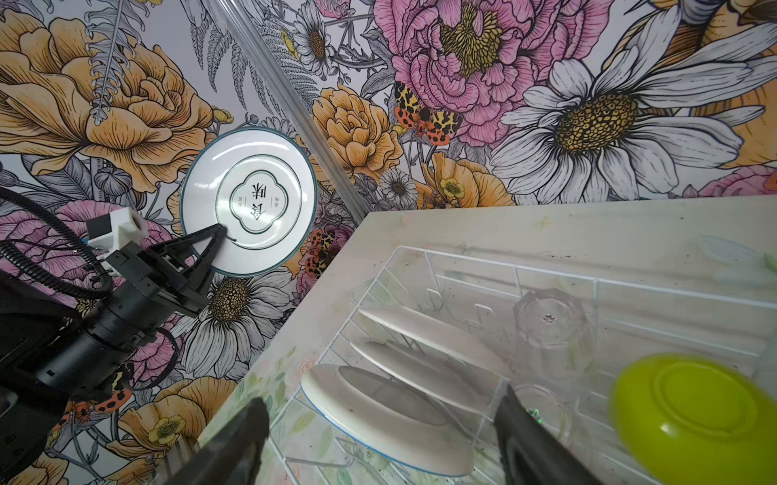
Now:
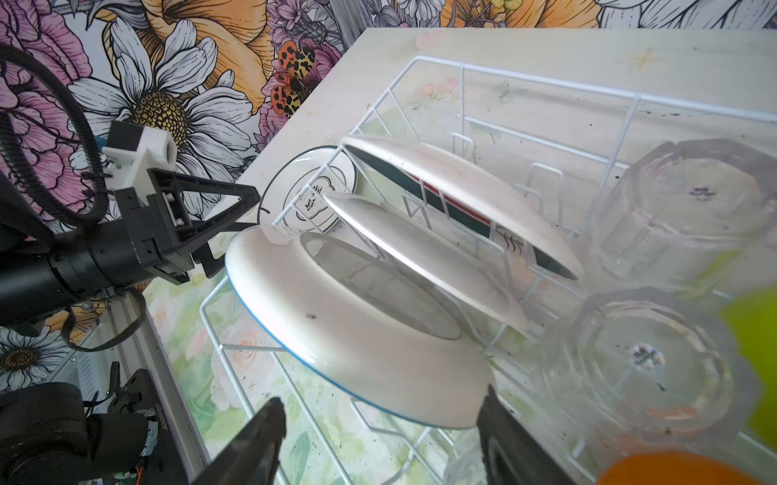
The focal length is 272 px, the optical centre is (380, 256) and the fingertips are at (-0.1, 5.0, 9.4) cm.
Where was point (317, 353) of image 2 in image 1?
[357, 430]
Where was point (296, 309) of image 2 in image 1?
[342, 407]
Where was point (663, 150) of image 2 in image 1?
[527, 297]
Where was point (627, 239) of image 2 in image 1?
[523, 347]
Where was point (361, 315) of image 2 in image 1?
[383, 413]
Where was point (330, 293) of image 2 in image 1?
[364, 400]
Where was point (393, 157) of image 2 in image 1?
[384, 322]
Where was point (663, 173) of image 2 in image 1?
[529, 309]
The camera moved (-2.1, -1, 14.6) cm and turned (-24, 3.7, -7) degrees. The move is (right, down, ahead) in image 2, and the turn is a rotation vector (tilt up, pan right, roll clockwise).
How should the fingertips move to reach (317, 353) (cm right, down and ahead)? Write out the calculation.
Match in image 1: (357, 430)
Lens distortion: small, but non-square pixels can throw off triangulation
Estimated depth ≈ 10.9 cm
Right of the camera ≈ -2.5 cm
Down from the camera ≈ 3.6 cm
From the fingertips = (right, down, depth) − fingertips = (-2.5, 3.6, 10.9) − (-0.1, 5.0, 9.4) = (-2.4, -1.4, 1.5) cm
If I closed now, would that point be between the fingertips? no
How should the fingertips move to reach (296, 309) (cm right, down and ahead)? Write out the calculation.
Match in image 1: (342, 407)
Lens distortion: small, but non-square pixels can throw off triangulation
Estimated depth ≈ 11.8 cm
Right of the camera ≈ -3.7 cm
Down from the camera ≈ 2.1 cm
From the fingertips = (right, down, depth) − fingertips = (-3.7, 2.1, 11.8) − (-0.1, 5.0, 9.4) = (-3.6, -2.9, 2.4) cm
If I closed now, would that point be between the fingertips? no
